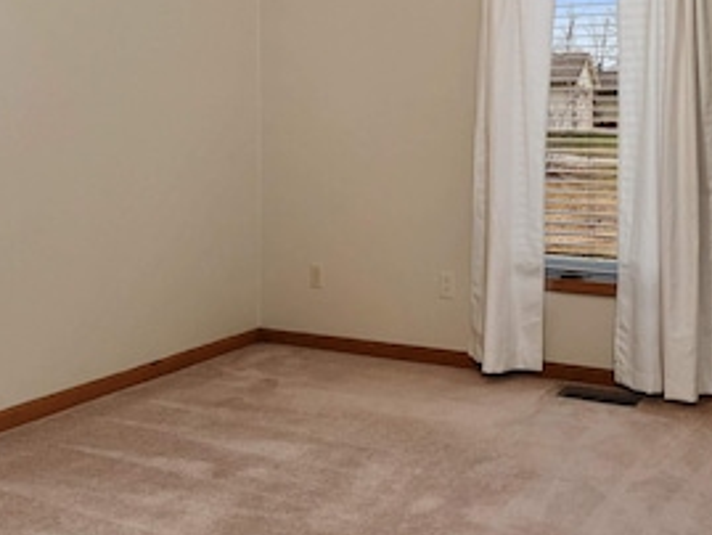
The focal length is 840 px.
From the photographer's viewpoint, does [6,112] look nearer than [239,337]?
Yes

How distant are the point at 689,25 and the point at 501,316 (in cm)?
152

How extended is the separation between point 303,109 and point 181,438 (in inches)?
70.2

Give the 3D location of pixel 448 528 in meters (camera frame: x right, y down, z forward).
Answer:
(0.28, 0.73, 2.52)

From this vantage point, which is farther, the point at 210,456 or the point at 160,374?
the point at 160,374

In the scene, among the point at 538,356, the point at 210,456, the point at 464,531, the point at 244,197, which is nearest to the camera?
the point at 464,531

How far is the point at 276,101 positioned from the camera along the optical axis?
4543 millimetres

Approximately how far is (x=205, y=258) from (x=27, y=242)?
37.5 inches

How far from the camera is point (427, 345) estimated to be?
420 centimetres

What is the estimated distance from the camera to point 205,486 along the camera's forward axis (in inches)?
117

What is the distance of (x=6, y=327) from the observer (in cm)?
360

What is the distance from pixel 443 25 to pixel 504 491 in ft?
7.20

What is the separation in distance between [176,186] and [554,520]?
97.4 inches

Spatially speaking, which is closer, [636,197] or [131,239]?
[636,197]

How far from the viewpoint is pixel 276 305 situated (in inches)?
186

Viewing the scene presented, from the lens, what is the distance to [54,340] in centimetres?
378

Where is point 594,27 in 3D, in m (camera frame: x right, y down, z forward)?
(1.05, -1.06, 3.53)

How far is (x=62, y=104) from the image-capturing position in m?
3.68

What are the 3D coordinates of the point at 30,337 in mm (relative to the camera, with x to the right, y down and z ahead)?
(-1212, 237, 3689)

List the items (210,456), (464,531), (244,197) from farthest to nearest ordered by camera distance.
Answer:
(244,197) → (210,456) → (464,531)

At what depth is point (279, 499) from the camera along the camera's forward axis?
2.82 meters

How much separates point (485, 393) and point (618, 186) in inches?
41.3

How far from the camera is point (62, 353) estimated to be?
3818 mm
